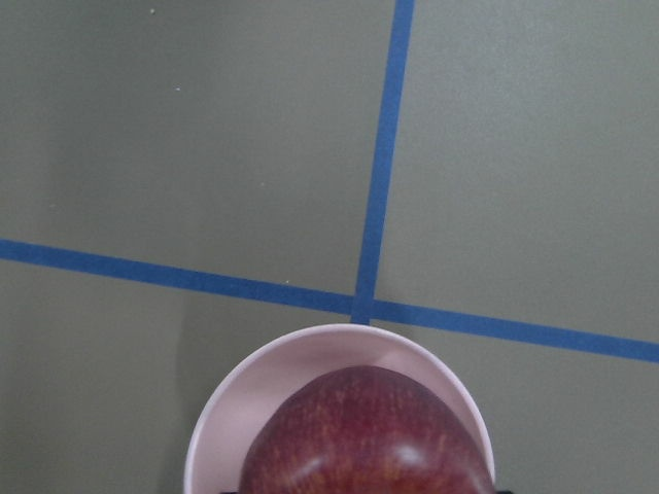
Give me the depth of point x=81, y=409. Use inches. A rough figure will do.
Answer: 9
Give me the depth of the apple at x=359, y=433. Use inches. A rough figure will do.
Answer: 6
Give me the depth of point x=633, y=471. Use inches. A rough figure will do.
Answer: 10
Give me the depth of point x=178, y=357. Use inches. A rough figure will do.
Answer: 9
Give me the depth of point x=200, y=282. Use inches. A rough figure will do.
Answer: 9
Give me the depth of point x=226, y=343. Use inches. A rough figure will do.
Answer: 9
